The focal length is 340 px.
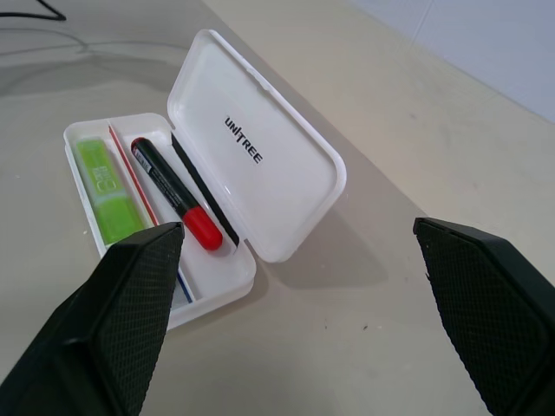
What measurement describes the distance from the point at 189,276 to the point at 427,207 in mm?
237

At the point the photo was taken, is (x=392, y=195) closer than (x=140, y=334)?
No

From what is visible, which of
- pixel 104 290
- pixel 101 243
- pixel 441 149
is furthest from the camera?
pixel 441 149

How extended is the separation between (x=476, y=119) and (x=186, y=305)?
489mm

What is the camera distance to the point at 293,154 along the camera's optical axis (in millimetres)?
199

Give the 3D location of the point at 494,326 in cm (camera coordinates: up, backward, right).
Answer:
(-2.4, -6.6, 4.4)

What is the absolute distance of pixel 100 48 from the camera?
39.3cm

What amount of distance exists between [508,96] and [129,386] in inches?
27.88

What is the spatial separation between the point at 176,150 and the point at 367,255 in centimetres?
18.1

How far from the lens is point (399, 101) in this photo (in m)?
0.481

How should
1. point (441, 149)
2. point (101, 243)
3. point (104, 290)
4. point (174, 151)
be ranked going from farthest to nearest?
point (441, 149), point (174, 151), point (101, 243), point (104, 290)

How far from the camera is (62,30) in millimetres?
398

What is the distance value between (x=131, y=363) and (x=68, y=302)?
0.017 m

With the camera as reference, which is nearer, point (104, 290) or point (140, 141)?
point (104, 290)

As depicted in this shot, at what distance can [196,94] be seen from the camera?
0.901 feet

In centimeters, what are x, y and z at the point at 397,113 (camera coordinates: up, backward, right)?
(12.5, -45.5, 16.7)

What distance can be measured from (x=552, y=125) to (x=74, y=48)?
687 mm

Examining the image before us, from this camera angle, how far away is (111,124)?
0.939 feet

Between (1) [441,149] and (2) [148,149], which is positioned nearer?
(2) [148,149]

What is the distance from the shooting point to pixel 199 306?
0.210 metres

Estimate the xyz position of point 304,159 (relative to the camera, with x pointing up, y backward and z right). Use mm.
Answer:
(27, -193, 18)

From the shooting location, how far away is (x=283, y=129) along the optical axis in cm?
20.5

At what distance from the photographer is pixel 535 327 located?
0.057m
